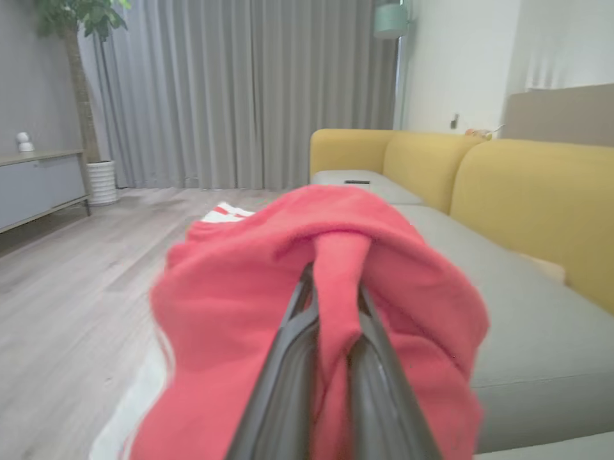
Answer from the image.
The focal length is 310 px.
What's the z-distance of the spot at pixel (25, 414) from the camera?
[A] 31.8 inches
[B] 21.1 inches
A
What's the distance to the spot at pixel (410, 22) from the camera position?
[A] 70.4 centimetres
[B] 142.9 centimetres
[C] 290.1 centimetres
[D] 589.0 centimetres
C
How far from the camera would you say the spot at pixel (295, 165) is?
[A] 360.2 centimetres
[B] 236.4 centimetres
A
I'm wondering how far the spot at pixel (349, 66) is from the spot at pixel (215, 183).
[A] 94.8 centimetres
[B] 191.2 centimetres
B
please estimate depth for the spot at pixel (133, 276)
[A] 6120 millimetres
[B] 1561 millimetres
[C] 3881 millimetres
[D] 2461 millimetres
B
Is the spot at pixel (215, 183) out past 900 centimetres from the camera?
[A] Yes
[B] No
B
